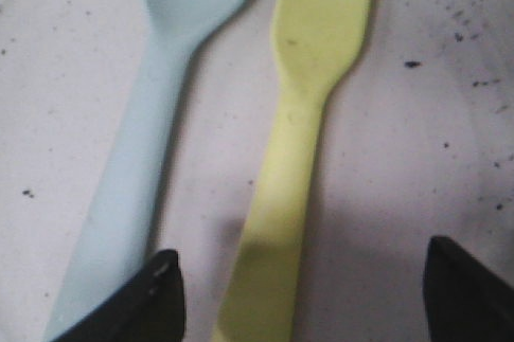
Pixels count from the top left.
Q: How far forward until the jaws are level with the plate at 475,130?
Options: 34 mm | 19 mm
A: 34 mm
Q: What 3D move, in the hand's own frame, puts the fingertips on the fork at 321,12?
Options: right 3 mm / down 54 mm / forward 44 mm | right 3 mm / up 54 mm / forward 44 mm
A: right 3 mm / up 54 mm / forward 44 mm
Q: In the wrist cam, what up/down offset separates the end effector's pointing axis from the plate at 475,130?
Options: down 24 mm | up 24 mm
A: up 24 mm
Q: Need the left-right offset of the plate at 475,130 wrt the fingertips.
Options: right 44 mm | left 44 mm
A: right 44 mm
